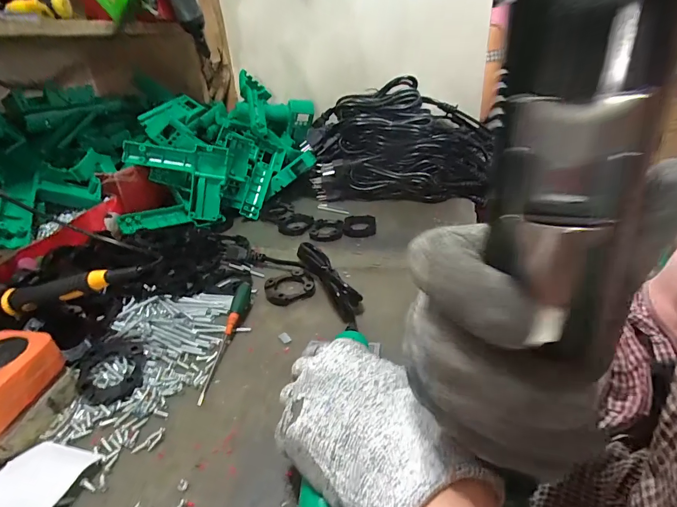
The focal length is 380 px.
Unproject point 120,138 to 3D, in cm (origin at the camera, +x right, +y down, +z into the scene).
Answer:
(-35.4, -18.6, 61.9)

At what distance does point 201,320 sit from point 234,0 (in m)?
0.68

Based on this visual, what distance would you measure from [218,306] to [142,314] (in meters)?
0.08

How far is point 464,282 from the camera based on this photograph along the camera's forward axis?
11.6 cm

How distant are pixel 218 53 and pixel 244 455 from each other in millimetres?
723

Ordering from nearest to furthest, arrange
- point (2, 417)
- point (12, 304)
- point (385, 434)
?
point (385, 434) → point (2, 417) → point (12, 304)

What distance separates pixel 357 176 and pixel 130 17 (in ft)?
1.40

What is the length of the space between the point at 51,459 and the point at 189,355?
12.5 centimetres

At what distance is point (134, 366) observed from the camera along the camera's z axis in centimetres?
35.8

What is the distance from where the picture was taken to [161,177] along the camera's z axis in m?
0.61

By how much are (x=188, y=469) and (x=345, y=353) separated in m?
0.15

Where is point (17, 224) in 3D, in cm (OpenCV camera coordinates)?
(-36.8, -3.3, 43.7)

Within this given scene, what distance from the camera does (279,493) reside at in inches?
9.94

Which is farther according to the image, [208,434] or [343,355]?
[208,434]

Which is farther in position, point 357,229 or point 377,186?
point 377,186

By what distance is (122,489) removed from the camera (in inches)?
10.44

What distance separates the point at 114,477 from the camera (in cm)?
27.3

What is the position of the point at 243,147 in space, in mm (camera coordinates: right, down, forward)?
(-159, -176, 634)

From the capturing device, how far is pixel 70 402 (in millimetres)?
325

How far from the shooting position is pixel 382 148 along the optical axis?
651 mm

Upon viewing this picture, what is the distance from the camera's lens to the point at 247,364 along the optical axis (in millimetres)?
360

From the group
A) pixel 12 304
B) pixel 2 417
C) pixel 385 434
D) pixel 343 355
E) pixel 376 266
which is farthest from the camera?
pixel 376 266

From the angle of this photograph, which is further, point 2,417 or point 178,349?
point 178,349
